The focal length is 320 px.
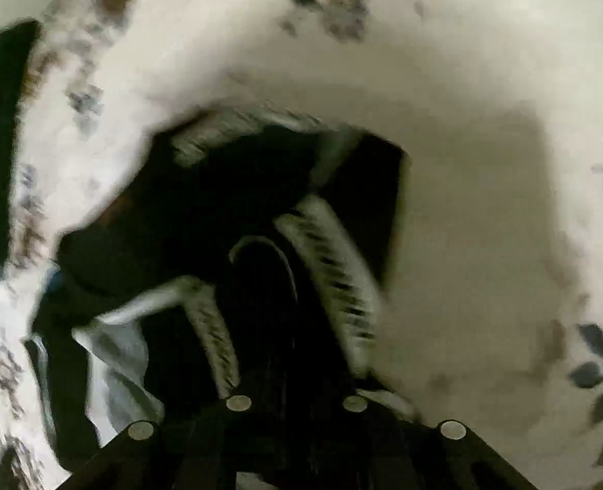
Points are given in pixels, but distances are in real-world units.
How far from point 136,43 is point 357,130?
22.8cm

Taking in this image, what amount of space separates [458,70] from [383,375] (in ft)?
0.49

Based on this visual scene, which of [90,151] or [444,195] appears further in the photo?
[90,151]

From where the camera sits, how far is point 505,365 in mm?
108

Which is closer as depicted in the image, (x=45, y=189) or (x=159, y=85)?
(x=159, y=85)

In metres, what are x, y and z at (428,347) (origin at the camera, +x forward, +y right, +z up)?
(0.122, 0.055, -0.044)

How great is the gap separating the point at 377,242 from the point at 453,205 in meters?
0.04

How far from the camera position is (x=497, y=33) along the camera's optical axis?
0.11 metres

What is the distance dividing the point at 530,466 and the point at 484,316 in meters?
0.09

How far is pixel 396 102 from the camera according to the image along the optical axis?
0.13 meters

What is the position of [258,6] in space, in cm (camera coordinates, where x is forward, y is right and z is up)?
(16.3, -2.8, 16.0)

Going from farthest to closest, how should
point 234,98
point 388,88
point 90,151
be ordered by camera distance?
1. point 90,151
2. point 234,98
3. point 388,88

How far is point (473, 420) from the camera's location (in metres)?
0.11

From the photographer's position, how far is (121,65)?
0.700 feet

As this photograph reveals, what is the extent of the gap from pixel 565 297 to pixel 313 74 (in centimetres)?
16.3

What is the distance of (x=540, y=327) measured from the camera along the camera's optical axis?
0.10 metres

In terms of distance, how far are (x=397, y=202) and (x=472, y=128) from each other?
0.05m

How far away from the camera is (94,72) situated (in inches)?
9.15

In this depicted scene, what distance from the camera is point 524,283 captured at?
108 mm

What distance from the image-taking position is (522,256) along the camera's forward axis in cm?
11.0

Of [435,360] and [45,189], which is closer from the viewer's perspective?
[435,360]

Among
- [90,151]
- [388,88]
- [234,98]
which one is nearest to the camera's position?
[388,88]

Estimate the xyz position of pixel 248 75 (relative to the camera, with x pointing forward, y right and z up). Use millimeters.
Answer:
(162, -31, 99)
